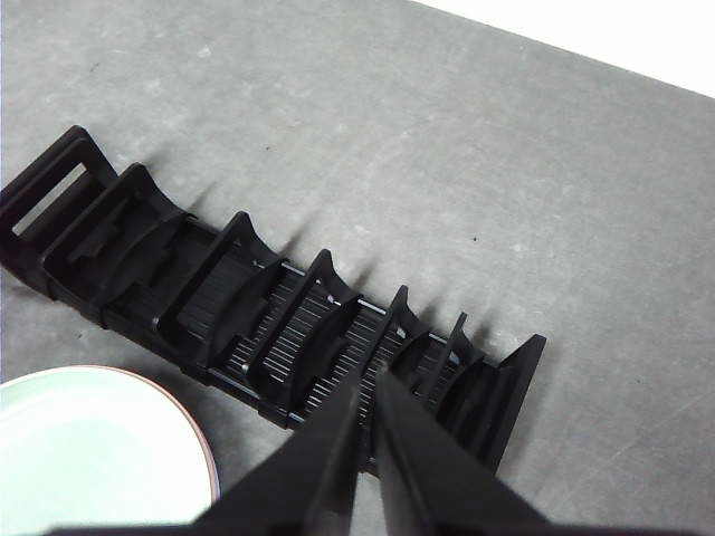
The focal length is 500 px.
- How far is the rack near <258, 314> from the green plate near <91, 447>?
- roughly 0.146 m
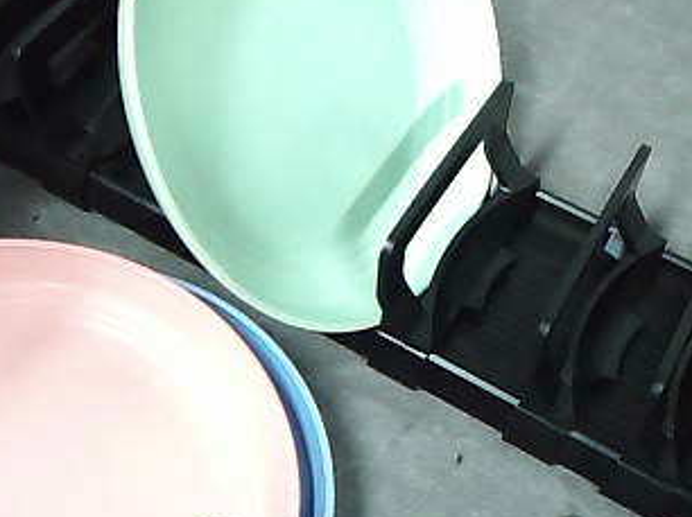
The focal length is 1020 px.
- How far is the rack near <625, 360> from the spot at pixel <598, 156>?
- roughly 0.122 m
